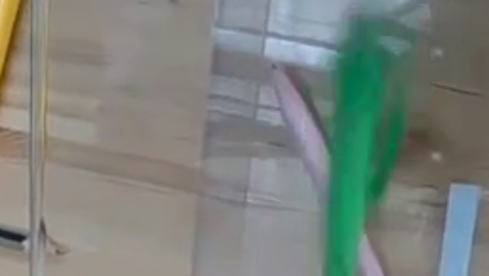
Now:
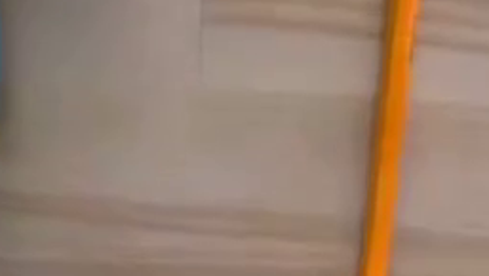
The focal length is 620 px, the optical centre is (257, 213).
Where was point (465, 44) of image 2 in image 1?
out of view
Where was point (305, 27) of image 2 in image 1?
out of view
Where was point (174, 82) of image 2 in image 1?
out of view
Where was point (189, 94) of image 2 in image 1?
out of view
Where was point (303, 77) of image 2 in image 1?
out of view
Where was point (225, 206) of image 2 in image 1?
out of view
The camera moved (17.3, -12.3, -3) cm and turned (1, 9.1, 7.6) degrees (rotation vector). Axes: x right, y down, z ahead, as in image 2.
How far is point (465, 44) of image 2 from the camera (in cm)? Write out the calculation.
In image 1: out of view, so can't triangulate
Estimated depth ≈ 16.5 cm
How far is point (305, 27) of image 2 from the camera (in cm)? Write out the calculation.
In image 1: out of view, so can't triangulate
Estimated depth ≈ 16.9 cm
